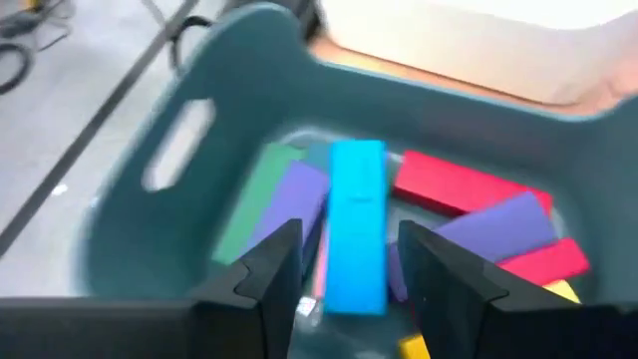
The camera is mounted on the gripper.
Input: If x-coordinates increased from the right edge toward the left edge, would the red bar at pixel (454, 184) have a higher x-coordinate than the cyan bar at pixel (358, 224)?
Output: no
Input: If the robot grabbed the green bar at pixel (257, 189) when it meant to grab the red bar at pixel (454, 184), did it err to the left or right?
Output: left
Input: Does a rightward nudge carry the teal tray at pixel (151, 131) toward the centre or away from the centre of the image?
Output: toward the centre
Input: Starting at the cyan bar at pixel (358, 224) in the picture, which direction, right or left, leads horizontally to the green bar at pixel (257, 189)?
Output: left
